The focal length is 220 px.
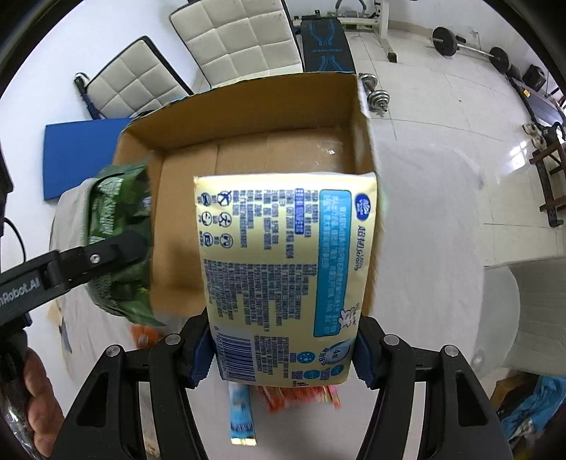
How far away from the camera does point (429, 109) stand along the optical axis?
84.6 cm

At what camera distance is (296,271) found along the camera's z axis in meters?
0.072

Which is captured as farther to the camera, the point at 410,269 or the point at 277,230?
the point at 410,269

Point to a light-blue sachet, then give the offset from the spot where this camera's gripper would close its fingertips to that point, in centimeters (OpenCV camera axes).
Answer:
(241, 414), offset (-5.3, 18.3, 7.5)

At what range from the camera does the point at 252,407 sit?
0.702 feet

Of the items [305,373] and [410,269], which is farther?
[410,269]

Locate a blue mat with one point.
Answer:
(78,156)

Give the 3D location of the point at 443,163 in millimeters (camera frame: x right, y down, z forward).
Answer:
(190, -89, 194)

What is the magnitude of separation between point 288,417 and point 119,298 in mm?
233

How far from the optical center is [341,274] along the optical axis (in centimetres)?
7.2

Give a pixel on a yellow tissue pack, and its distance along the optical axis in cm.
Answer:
(283, 269), 7.2 cm

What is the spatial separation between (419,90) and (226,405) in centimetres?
156.0

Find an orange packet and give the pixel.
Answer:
(301,398)

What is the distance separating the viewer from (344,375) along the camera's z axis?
84mm

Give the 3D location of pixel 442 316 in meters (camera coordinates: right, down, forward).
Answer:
(0.175, 0.084, 0.179)

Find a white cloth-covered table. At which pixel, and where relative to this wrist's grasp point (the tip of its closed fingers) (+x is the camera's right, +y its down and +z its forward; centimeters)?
[432,219], offset (15.9, -5.7, 6.3)

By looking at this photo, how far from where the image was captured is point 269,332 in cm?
7.8

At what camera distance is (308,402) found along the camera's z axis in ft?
0.661

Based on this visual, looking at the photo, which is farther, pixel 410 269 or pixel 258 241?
pixel 410 269

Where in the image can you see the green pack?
[121, 203]

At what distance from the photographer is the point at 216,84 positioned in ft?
2.144

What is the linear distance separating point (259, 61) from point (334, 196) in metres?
0.801

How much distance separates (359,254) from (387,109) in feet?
3.928
